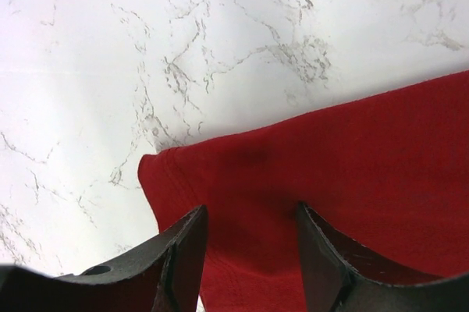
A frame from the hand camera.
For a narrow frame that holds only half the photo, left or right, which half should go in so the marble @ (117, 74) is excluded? right
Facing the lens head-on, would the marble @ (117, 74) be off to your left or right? right
